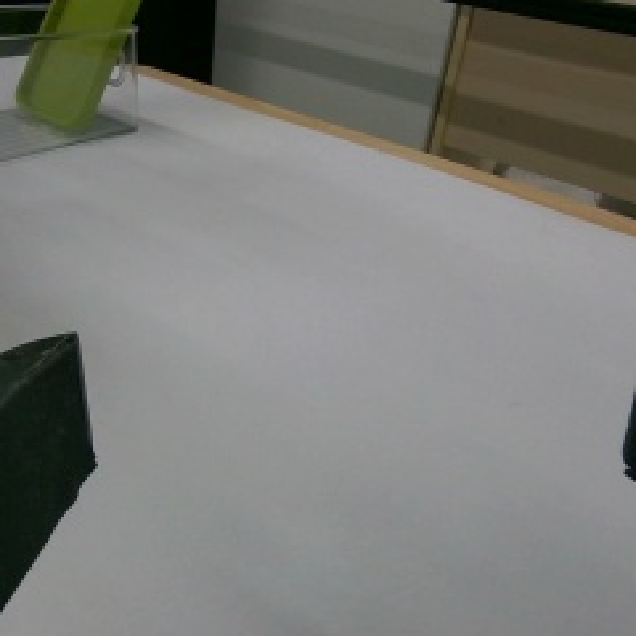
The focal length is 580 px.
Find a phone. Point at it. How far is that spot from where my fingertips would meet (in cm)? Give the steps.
Where the fingertips would meet: pixel (351, 351), depth ≈ 11.2 cm
Phone: pixel (78, 51), depth ≈ 38.5 cm
Forward = object depth - fingertip depth = 38.5 - 11.2 = 27.3 cm
Right of the fingertips ≈ -16.2 cm
Down from the fingertips ≈ -18.6 cm
Distance = √(forward² + right² + down²) = √(27.3² + (-16.2)² + (-18.6)²) = 36.8 cm
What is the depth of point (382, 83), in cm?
152.4
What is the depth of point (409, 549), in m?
0.170
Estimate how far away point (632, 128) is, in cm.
127.2
